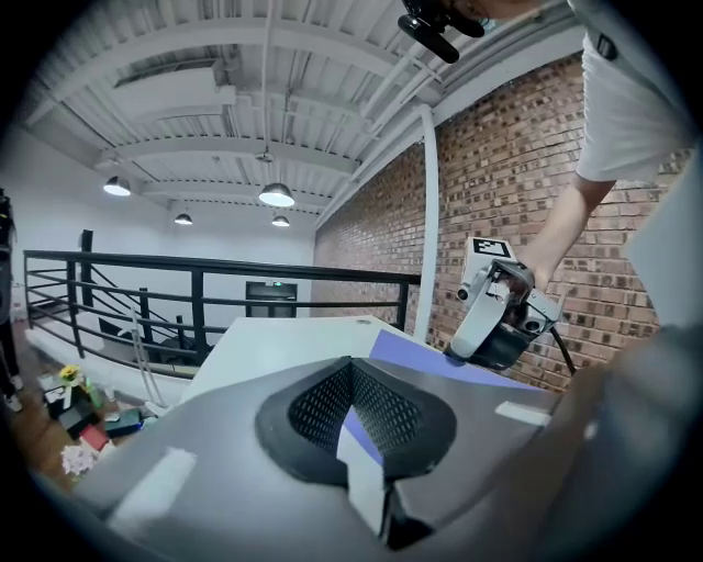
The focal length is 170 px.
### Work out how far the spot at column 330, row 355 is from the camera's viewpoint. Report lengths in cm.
approximately 39.6 centimeters

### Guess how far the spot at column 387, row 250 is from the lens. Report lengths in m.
approximately 1.810 meters

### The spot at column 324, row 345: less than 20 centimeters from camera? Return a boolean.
false

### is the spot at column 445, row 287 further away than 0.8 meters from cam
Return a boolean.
true

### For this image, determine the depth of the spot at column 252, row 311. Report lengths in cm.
approximately 545.1 centimeters

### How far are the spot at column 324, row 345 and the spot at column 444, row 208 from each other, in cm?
approximately 125.5 centimeters

